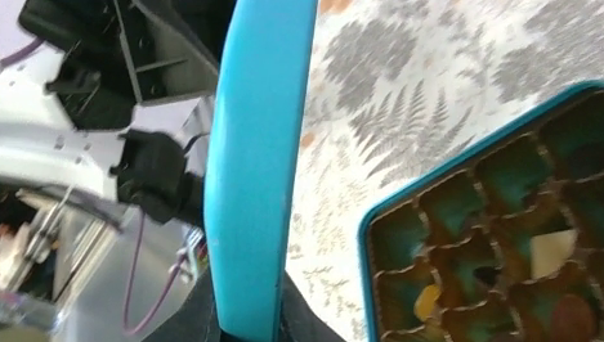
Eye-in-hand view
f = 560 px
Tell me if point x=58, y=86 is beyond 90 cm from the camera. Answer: no
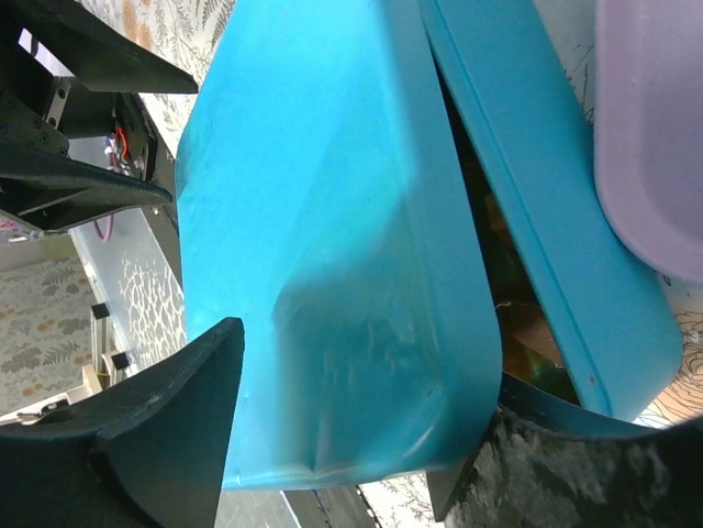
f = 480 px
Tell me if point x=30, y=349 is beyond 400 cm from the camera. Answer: no
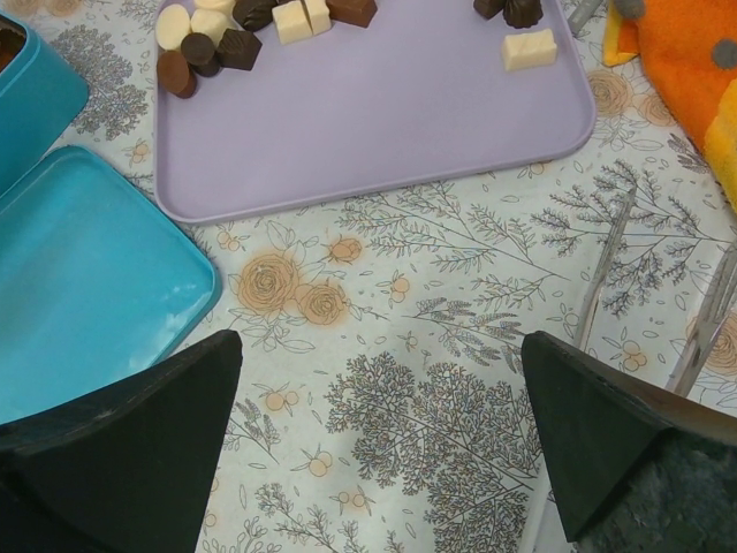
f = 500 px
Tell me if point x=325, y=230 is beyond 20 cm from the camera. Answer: yes
